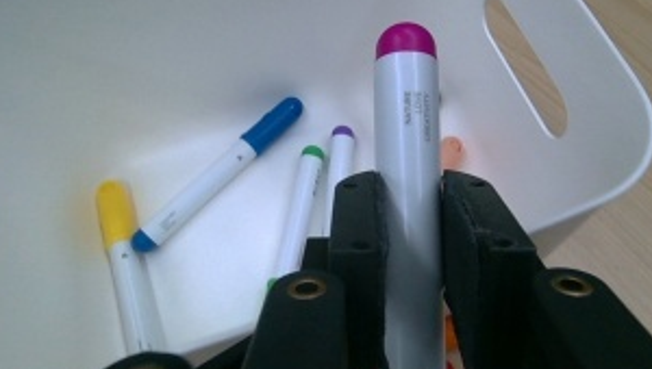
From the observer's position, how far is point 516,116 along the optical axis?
0.229m

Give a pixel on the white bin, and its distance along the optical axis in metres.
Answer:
(181, 14), 0.250 metres

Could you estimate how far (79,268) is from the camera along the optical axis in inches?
10.70

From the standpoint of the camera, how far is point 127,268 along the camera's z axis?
276mm

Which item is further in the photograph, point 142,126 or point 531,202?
point 142,126

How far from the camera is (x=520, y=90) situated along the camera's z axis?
219mm

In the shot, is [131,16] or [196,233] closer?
[131,16]

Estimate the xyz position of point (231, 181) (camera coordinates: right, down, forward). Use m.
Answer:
(-0.059, -0.002, 0.308)

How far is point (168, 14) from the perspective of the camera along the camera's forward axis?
0.813 feet

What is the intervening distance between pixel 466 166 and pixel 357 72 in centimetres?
9.4

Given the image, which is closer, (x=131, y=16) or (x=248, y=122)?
(x=131, y=16)

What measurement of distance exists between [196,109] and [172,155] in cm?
3.5

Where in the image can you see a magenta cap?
[407, 42]

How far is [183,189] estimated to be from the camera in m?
0.296

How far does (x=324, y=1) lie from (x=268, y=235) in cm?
14.1

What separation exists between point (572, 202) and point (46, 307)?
0.247 m

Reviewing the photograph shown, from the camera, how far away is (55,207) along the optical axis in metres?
0.268

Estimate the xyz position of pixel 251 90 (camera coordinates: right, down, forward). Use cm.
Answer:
(-4.7, -6.0, 30.5)

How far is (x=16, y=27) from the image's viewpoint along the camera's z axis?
229 mm
